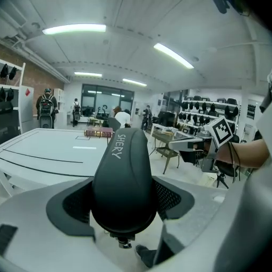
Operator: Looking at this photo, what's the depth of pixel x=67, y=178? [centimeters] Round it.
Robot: 18
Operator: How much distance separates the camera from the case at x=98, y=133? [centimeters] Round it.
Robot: 54
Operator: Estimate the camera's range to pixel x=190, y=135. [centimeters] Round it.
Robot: 258
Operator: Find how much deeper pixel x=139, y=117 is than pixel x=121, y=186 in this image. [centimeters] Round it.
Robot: 524
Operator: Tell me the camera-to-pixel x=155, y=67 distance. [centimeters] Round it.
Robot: 247
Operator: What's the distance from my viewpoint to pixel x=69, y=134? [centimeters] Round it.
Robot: 48
